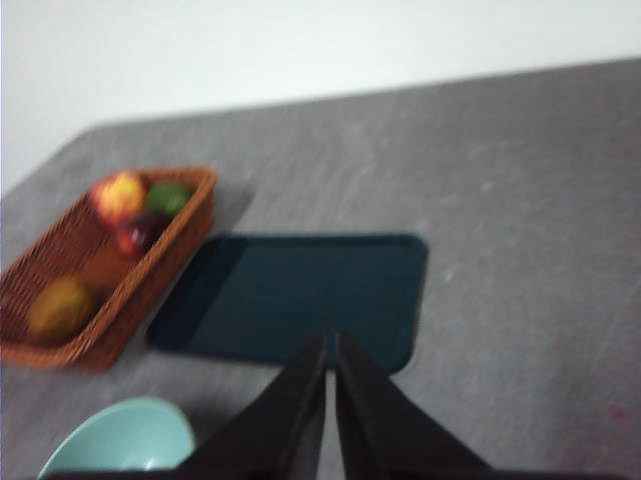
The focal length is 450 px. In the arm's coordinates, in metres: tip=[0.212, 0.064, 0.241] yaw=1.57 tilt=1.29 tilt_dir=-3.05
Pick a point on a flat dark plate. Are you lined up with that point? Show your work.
Flat dark plate: pixel (291, 294)
Where the gripper would land, going straight down: below the image
Error right in the image ≈ -0.101 m
Error up in the image ≈ 0.243 m
Image right, in the arm's axes = (cos(yaw), sin(yaw)) = (cos(1.57), sin(1.57)) = (0.001, 1.000)
Image up, in the arm's axes = (-sin(yaw), cos(yaw)) = (-1.000, 0.001)
Move = error right × image right + error up × image up = -0.101 × (0.001, 1.000) + 0.243 × (-1.000, 0.001) = (-0.243, -0.101) m
Target = tip + move = (0.212, 0.064) + (-0.243, -0.101) = (-0.031, -0.037) m
Length of the move = √((-0.243)² + (-0.101)²) = 0.263 m
Lined up (within 0.02 m)? 0.263 ≥ 0.02, so no
